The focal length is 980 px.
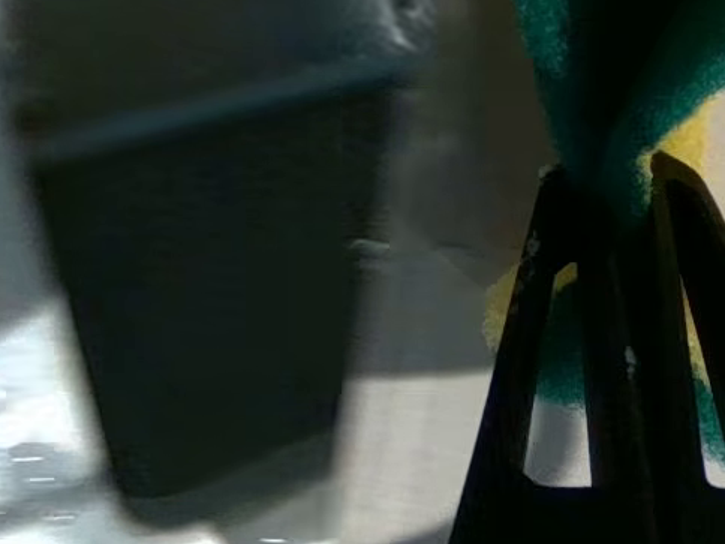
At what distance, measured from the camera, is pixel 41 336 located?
0.576ft

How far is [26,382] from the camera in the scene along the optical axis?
176 mm

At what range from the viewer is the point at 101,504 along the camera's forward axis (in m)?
0.190

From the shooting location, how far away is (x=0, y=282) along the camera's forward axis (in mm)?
169
